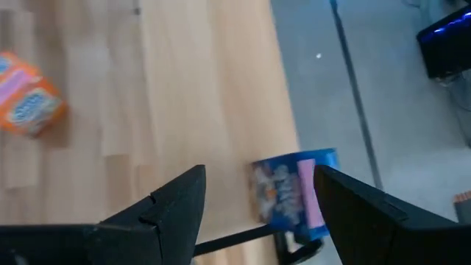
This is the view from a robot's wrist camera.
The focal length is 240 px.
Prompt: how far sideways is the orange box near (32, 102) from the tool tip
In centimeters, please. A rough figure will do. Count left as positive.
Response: 27

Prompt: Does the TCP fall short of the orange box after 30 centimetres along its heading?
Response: no

